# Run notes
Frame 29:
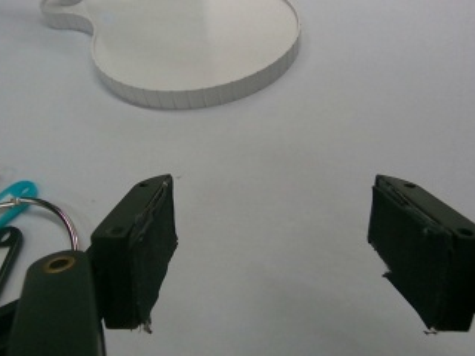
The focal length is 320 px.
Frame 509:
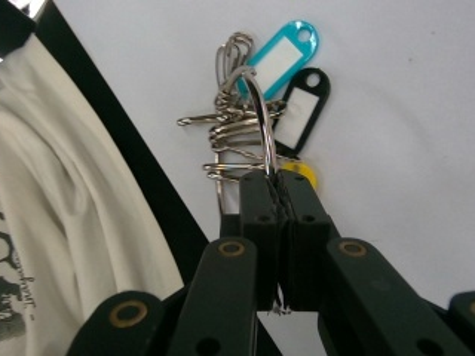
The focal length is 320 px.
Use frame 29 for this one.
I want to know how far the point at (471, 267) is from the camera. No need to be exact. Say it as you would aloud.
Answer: seven centimetres
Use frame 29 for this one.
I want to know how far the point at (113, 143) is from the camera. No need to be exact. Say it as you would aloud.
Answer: twenty-one centimetres
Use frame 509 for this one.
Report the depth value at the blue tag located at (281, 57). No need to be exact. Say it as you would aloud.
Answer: sixteen centimetres
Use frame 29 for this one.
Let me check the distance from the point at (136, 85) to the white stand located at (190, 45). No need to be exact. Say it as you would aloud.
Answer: six centimetres
